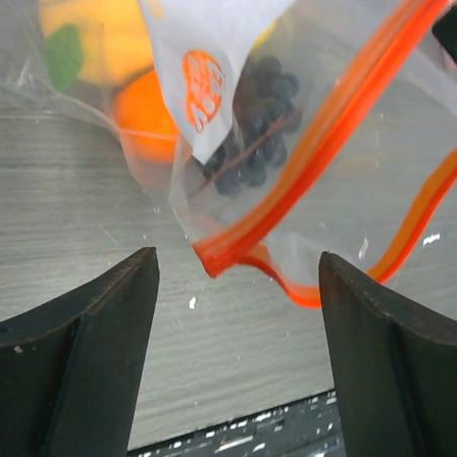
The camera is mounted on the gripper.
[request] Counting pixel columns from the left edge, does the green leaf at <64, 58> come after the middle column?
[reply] no
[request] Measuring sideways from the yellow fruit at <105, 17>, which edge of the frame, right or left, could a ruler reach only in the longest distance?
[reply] right
